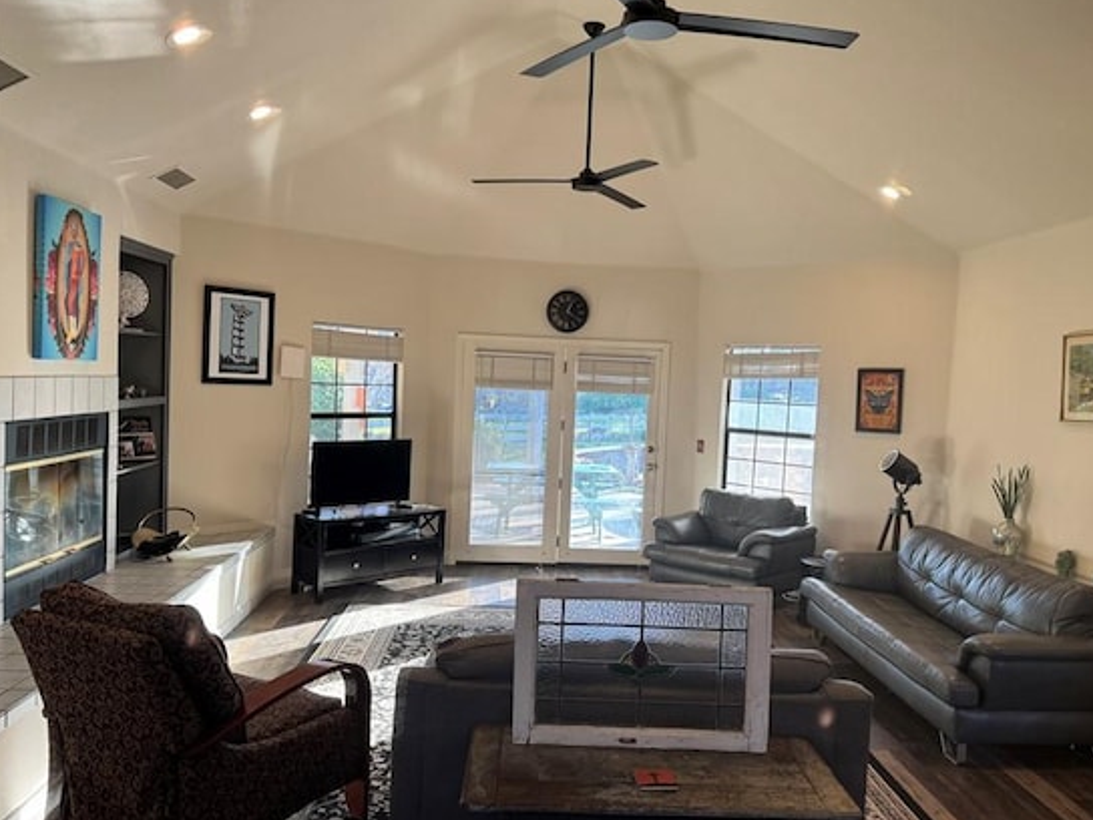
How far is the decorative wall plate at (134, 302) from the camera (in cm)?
503.5
